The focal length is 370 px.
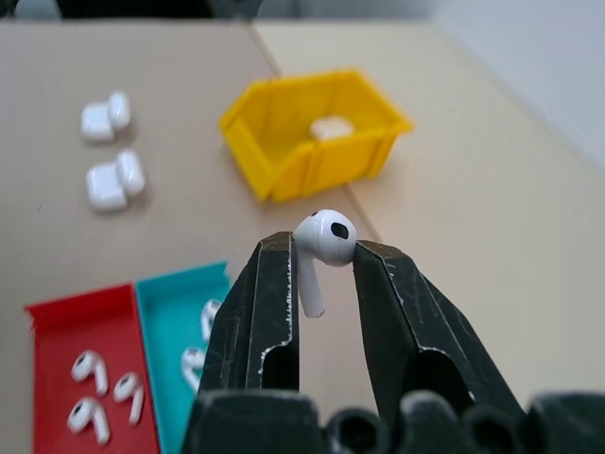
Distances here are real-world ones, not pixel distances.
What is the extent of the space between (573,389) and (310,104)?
376 mm

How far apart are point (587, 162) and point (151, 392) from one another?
0.615m

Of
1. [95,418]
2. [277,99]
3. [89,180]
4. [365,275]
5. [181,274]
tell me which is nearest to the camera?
[365,275]

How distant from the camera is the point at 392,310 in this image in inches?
2.60

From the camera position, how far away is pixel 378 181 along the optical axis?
1.400 ft

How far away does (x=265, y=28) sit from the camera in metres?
0.623

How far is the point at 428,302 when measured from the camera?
6.6 cm

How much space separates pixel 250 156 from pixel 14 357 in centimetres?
24.1

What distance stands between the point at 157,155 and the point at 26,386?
0.236 m

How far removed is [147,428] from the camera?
242 mm

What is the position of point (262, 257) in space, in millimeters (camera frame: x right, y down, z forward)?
(-7, 6, 76)

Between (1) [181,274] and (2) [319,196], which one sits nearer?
(1) [181,274]

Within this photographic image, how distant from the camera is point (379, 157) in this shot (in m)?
0.396

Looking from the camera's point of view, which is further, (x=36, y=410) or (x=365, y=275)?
(x=36, y=410)

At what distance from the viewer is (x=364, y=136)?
1.180ft

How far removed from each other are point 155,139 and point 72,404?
0.883 feet

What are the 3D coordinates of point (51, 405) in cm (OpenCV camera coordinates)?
(-16.1, 11.8, 24.3)

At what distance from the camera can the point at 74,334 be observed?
0.270 m

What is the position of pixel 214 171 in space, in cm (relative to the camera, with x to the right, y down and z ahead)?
(-8.7, -5.8, 39.3)

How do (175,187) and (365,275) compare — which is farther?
(175,187)

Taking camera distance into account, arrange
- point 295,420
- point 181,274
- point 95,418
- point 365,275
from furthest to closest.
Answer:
point 181,274
point 95,418
point 365,275
point 295,420

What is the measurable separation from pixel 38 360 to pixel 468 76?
70.0 centimetres

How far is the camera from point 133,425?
24.2cm
